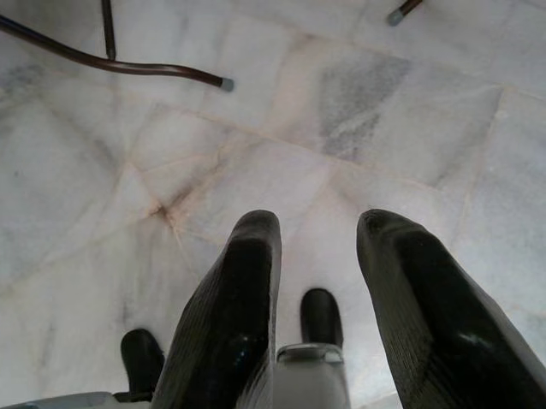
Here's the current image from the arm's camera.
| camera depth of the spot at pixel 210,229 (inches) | 26.7 |
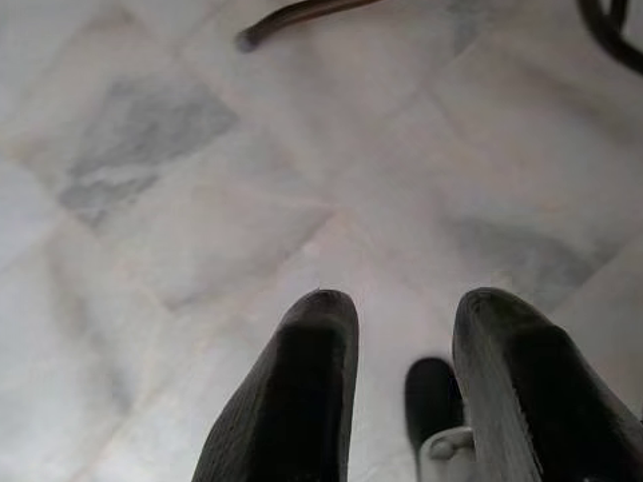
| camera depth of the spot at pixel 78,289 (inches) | 28.3 |
